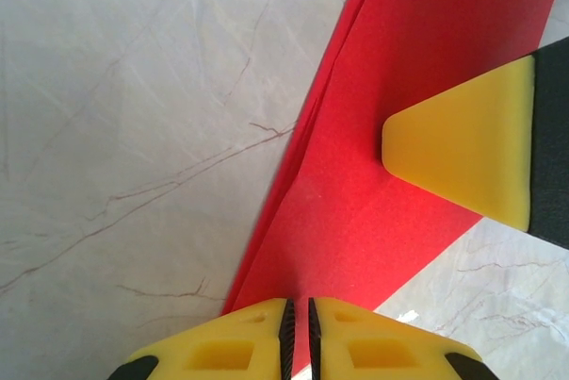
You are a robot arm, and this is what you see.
For alignment with the red sheet at (431, 18), how much vertical motion in the tool frame does the gripper need? No need to be exact. Use a full sentence. Answer: Aligning the fingers with the red sheet at (431, 18), as seen in the wrist camera, takes a vertical move of 66 mm up.
Is the red sheet at (431, 18) right of the gripper or left of it? Use a full sentence. Answer: The red sheet at (431, 18) lies to the gripper's right.
Along the approach direction, how far must the gripper still advance to reach the red sheet at (431, 18)? No need to be exact. Use a full sentence. Answer: The gripper's remaining advance to be level with the red sheet at (431, 18) is 50 mm.
